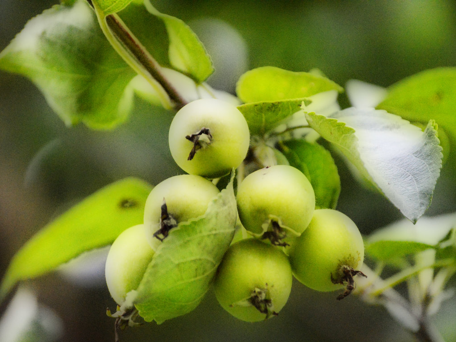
Side to side, the width of the green crabapple near (327, 252) is about 2.4 centimetres.
Of the cluster of green fruit near (258, 215) and the thin branch near (143, 57), the camera is farther from the thin branch.
